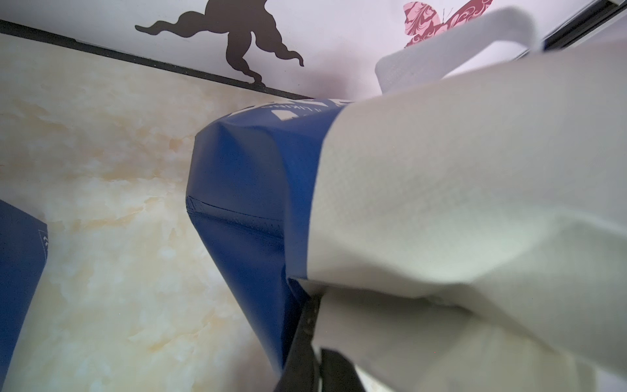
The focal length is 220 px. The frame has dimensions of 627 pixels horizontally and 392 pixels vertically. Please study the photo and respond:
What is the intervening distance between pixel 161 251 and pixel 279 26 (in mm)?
342

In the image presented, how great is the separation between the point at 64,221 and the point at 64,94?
0.14 metres

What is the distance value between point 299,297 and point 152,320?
0.23 metres

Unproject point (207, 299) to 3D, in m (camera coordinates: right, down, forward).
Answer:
(-0.124, 0.119, 0.250)

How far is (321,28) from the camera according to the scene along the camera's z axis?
1.196 ft

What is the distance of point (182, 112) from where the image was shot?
0.31 meters

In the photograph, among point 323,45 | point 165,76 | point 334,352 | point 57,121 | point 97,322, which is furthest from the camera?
point 323,45

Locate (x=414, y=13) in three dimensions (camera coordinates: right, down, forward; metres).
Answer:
(0.170, -0.281, 0.376)

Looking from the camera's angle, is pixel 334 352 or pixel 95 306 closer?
pixel 334 352

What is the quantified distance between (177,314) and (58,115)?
24.3cm

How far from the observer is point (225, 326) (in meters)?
0.25

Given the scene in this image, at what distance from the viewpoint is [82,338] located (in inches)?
7.72

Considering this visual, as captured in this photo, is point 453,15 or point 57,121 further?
point 453,15

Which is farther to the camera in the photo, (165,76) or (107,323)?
(165,76)

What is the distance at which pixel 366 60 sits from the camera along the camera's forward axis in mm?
441

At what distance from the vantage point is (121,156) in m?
0.26

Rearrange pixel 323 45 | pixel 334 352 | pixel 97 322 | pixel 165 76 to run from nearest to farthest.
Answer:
pixel 334 352
pixel 97 322
pixel 165 76
pixel 323 45

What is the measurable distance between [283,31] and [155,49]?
0.637 ft

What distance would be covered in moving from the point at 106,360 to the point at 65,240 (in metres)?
0.11

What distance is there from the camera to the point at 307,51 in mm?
396

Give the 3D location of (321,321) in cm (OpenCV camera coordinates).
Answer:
(0.2, 4.1, 7.2)

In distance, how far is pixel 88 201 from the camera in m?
0.23

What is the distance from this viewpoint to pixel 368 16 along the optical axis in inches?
14.33
